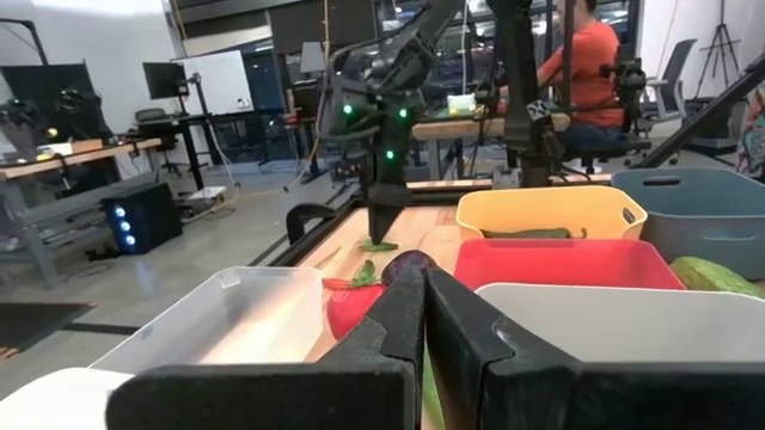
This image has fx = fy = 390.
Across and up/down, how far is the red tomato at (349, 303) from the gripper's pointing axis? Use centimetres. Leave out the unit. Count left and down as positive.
[4.5, 14.0]
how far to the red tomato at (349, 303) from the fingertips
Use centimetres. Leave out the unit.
25.9
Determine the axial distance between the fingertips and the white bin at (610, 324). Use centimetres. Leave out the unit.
15.0
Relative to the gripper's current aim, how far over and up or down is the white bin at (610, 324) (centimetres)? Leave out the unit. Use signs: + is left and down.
[-15.9, 11.8]
